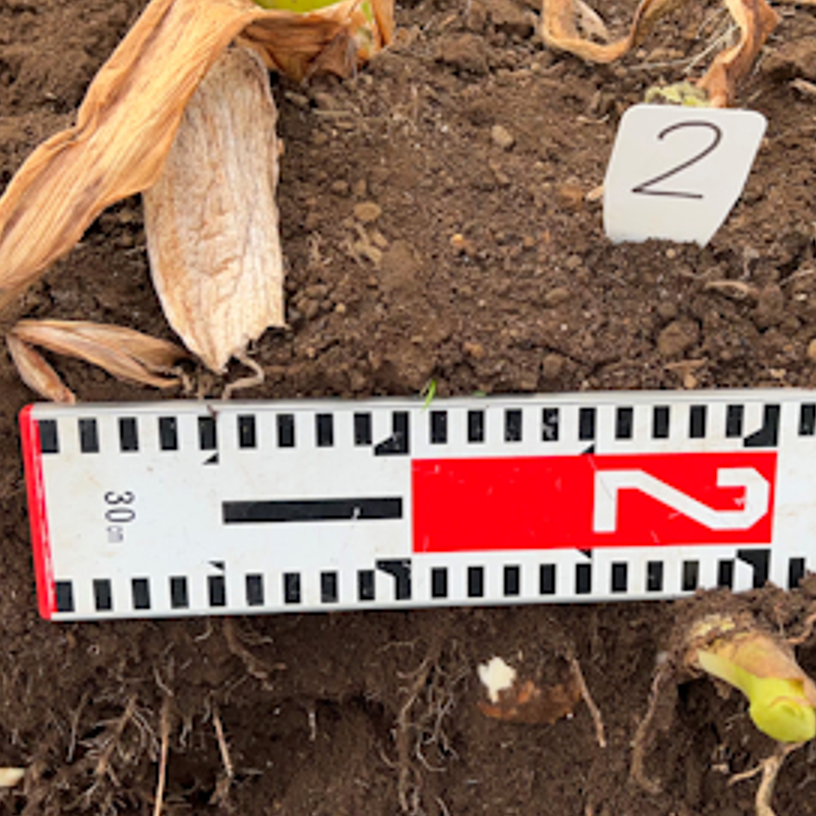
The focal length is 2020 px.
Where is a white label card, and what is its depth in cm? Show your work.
Position in the image: (679, 172)
Edge pixels: (604, 226), (760, 115)
Span in the image = √((760 − 604)² + (226 − 115)²) = 191 px
Real span ≈ 5.3 cm
Depth = focal length × real span ÷ span in the image = 2020 × 5.3 ÷ 191 = 56.1 cm
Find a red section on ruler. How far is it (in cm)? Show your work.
Position in the image: (592, 502)
Edge pixels: (415, 505), (772, 496)
Span in the image = √((772 − 415)² + (505 − 496)²) = 357 px
Real span ≈ 10.0 cm
Depth = focal length × real span ÷ span in the image = 2020 × 10.0 ÷ 357 = 56.6 cm
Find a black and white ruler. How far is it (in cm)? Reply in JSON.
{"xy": [571, 493], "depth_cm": 56.4}
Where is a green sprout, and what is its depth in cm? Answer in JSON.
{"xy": [760, 676], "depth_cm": 52.9}
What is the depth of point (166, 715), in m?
0.580
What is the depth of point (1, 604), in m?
0.563
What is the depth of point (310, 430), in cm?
55.5
